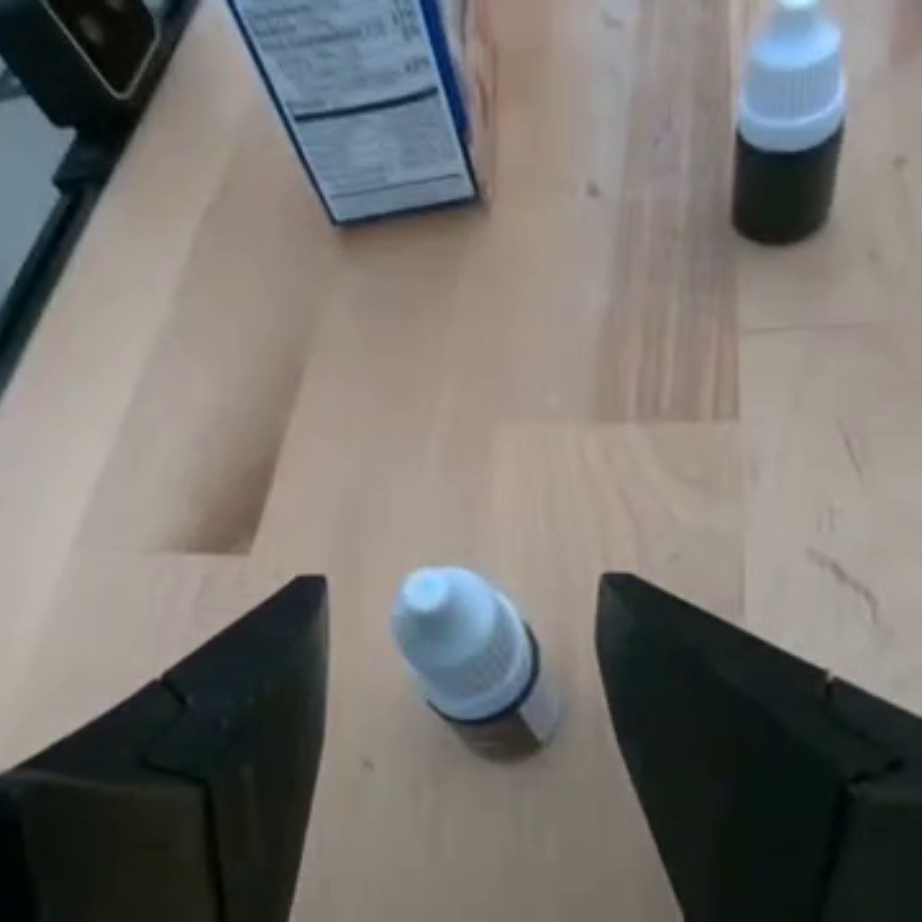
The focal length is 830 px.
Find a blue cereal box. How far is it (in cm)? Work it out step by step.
Position in the image: (354, 96)
Opposite edges: (279, 114), (458, 82)
Size in pixels = sqrt((458 - 279)**2 + (114 - 82)**2) = 182 px
True size ~ 4.0 cm
Depth = focal length * true size / size in pixels = 830 * 4.0 / 182 = 18.2 cm
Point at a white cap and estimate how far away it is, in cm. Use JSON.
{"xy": [472, 672], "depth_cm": 11.0}
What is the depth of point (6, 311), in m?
0.25
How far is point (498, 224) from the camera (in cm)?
20.2
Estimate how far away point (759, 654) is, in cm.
8.0
